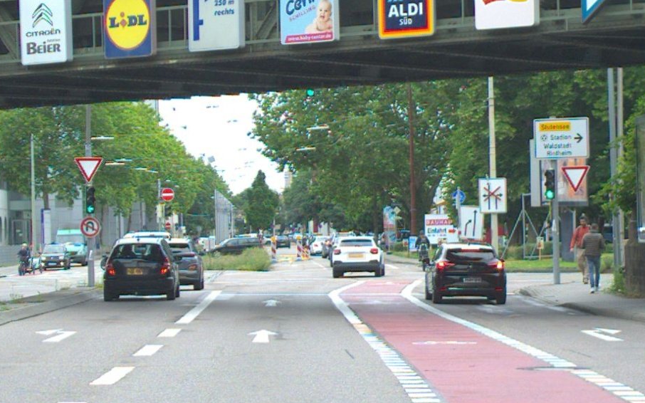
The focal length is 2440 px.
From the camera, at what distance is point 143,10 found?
49.7m

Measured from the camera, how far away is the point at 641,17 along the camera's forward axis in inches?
1722

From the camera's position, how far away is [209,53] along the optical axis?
49.2 m

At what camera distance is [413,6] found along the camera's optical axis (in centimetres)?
4608

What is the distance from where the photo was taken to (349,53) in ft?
165

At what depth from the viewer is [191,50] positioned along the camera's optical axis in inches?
1941

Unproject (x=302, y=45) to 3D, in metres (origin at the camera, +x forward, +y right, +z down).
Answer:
(47.85, -0.39, -3.03)

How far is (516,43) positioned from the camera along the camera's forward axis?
5016cm

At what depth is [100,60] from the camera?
166ft

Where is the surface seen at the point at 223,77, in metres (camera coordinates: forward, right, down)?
(56.36, -2.28, -2.83)

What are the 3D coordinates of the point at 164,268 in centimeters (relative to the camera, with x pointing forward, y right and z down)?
(5921, -385, 160)

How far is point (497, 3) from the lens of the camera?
4486 cm
